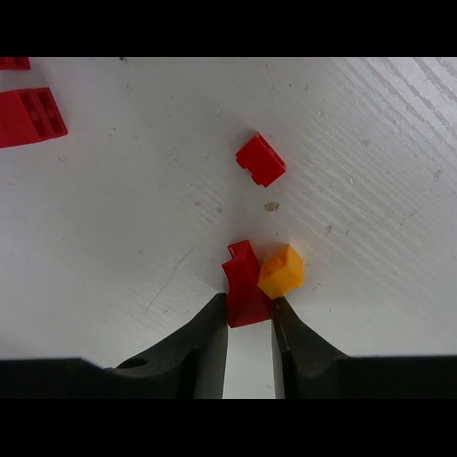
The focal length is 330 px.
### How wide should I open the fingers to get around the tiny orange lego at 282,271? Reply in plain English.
To fit around the tiny orange lego at 282,271, the fingers should spread 2.2 cm.

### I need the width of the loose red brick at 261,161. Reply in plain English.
A grasp on the loose red brick at 261,161 requires a jaw opening of about 1.1 cm.

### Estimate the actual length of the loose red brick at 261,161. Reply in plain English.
Tip to tip, the loose red brick at 261,161 measures about 1.6 cm.

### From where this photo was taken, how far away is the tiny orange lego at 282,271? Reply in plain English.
From the lens, the tiny orange lego at 282,271 is about 12.8 cm away.

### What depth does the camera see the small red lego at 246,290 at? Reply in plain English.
Seen from the camera, the small red lego at 246,290 lies at a depth of 13.5 cm.

